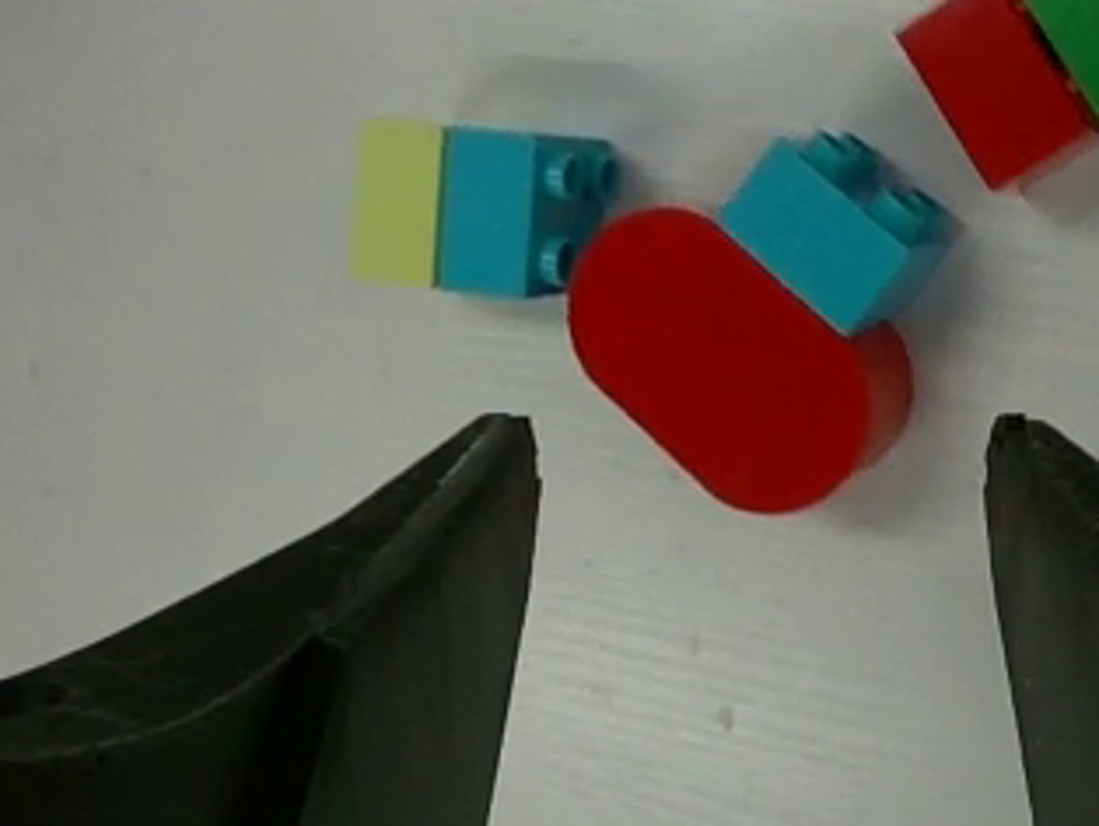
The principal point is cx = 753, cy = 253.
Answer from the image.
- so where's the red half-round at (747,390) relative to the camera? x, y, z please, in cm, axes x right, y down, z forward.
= (-0.1, 2.4, 24.1)
